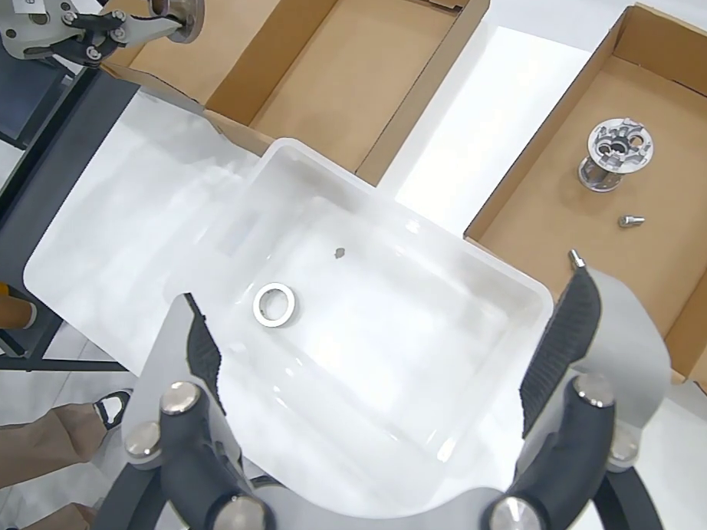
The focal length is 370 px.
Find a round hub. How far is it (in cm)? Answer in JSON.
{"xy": [618, 151], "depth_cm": 34.1}
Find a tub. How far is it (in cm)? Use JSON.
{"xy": [407, 213], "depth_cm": 33.3}
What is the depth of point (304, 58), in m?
0.483
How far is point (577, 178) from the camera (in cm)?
39.5
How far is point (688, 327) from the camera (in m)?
0.319
